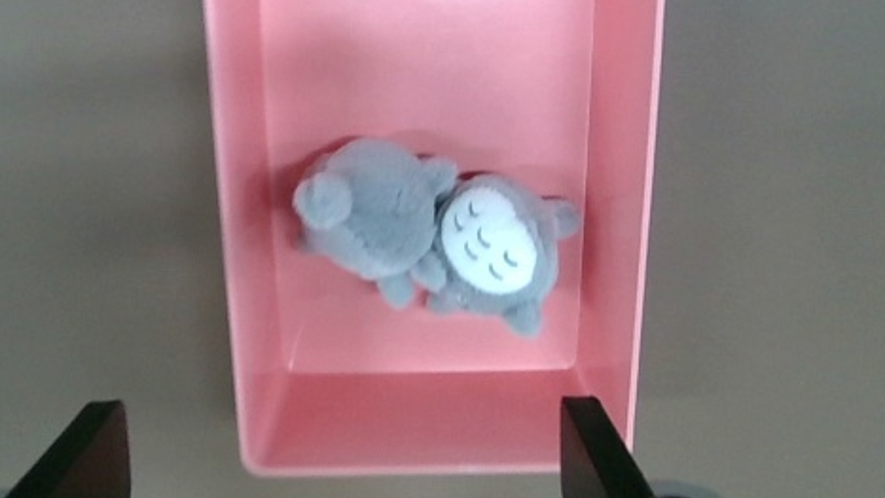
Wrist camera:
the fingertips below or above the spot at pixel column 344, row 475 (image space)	above
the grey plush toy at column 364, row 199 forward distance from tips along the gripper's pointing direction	10.9 inches
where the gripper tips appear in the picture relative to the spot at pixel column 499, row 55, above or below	below
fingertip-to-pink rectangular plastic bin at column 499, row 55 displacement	3.3 inches to the right, 3.2 inches up, 13.1 inches forward
